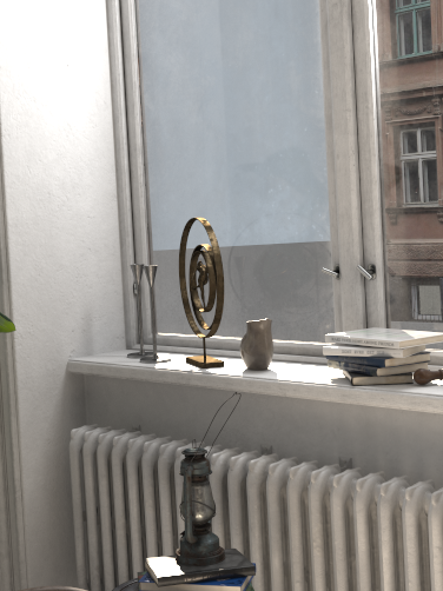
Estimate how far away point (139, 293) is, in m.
3.22
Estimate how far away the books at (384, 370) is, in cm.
259.5
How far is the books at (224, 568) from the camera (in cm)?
234.8
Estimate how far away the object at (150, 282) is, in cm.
313.9
